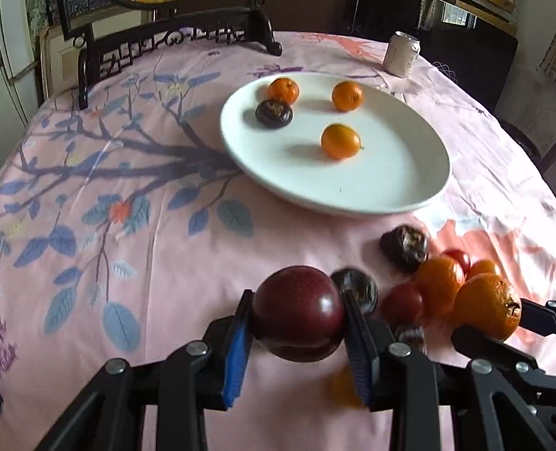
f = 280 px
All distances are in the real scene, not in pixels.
The spot at pixel column 94, row 272 is how far from the spot at pixel column 191, row 125?
Answer:
20.3 centimeters
Seen from the camera, which is farther off, the spot at pixel column 265, row 323 or the spot at pixel column 224, row 71?
Answer:
The spot at pixel column 224, row 71
please estimate depth for the spot at pixel column 126, row 81
Answer:
38.8 centimeters
What's the range from the camera to the spot at pixel column 345, row 196?
Answer:
25.1 centimeters
Distance of the spot at pixel column 94, row 272 from the lens?
Answer:
19.4 centimeters
Find the depth of the spot at pixel column 444, row 371.
Answer:
6.8 centimeters
